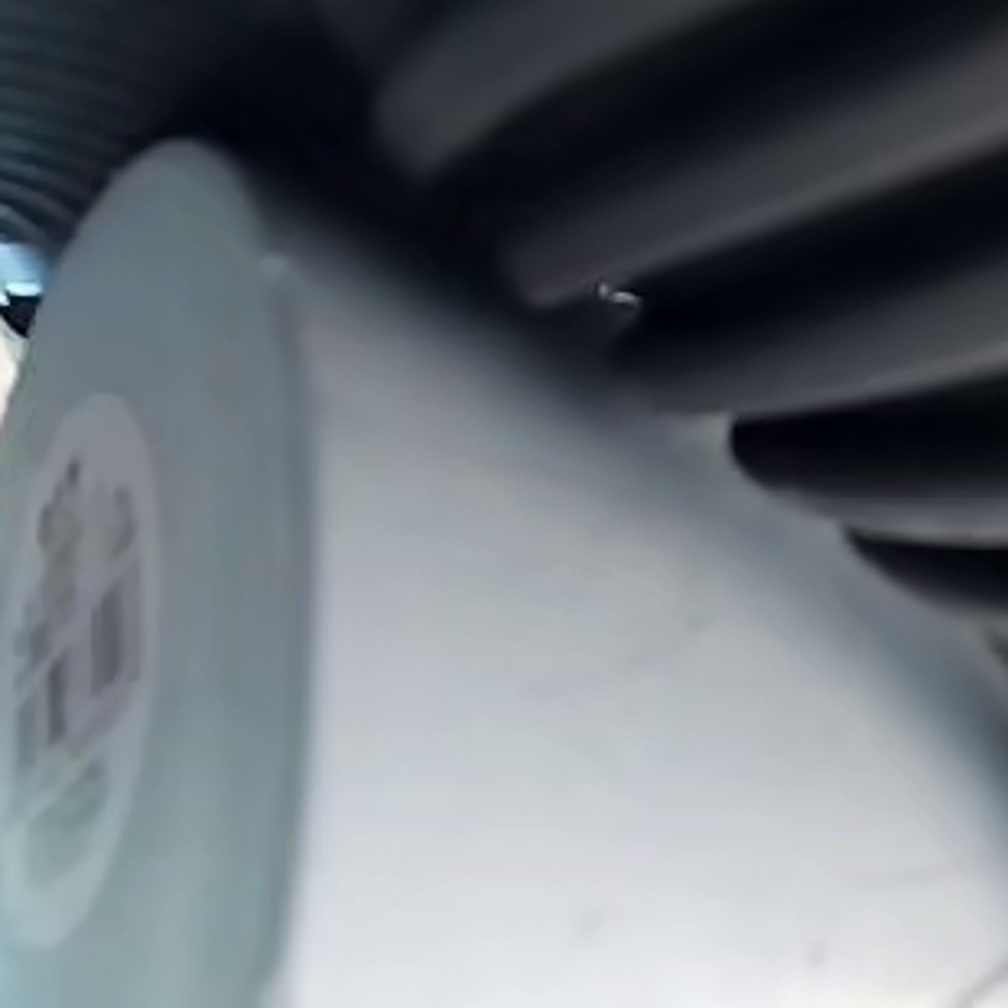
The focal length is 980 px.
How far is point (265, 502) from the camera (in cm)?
6.1
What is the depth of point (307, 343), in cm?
6.2
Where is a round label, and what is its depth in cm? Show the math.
Pixel: (79, 609)
Edge pixels: (56, 942), (97, 398)
Size in the image = √((97 - 56)² + (942 - 398)²) = 546 px
Physical size ≈ 4.2 cm
Distance from the camera = focal length × physical size / size in the image = 980 × 4.2 / 546 = 7.5 cm
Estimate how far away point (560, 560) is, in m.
0.065
